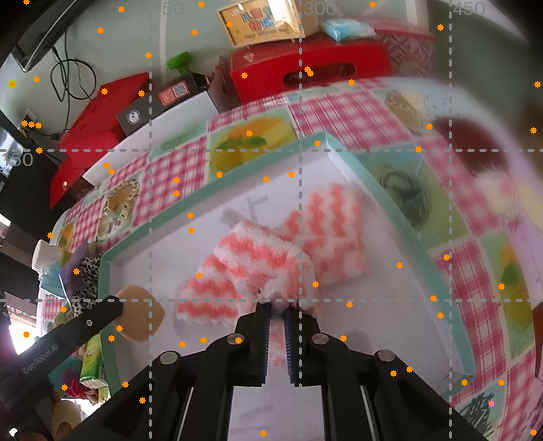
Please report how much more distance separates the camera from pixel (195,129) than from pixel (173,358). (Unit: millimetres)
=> 255 mm, approximately.
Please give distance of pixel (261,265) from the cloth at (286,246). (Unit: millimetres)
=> I'd say 18 mm.
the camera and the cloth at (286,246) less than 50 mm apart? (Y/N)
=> N
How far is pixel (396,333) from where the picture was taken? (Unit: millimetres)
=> It's 112 mm away.
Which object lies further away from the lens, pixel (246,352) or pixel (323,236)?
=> pixel (323,236)
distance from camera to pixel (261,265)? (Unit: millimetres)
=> It's roughly 121 mm from the lens.
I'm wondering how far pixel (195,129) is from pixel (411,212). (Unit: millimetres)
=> roughly 322 mm
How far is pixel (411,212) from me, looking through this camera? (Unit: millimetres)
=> Somewhere near 156 mm.
